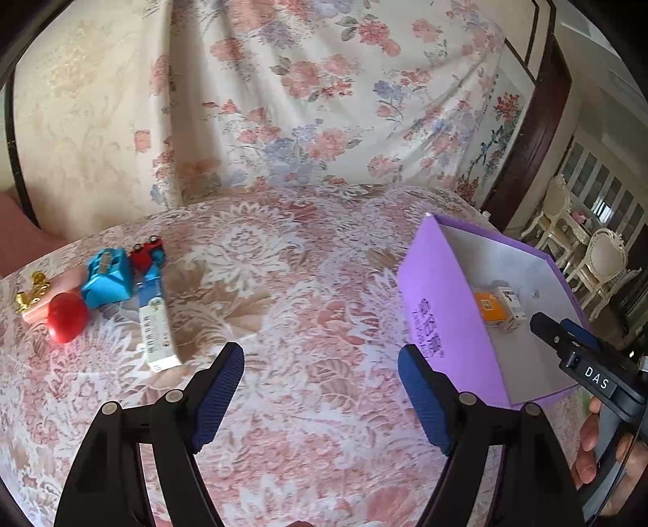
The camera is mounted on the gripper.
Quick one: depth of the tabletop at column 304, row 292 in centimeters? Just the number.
31.4

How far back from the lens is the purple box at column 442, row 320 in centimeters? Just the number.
22.9

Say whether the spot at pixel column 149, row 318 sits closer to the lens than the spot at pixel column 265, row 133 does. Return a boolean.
True

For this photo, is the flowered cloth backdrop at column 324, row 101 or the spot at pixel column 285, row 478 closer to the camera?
spot at pixel column 285, row 478

